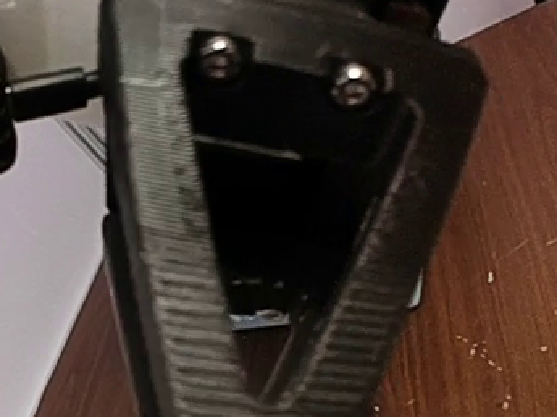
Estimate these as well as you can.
The z-distance from the camera to point (115, 366) is 56 cm.
The z-distance from the camera to point (544, 133) is 44 cm.
The z-distance from the camera to point (15, 359) is 61 cm.
The z-distance from the camera to point (29, 196) is 73 cm.
The z-distance from the camera to point (218, 75) is 8 cm.
The z-distance from the camera to point (322, 385) is 7 cm.
From where the picture was taken, point (155, 204) is about 7 cm away.
In the real scene, point (29, 196) and point (115, 366) are separated by 31 cm, point to point.
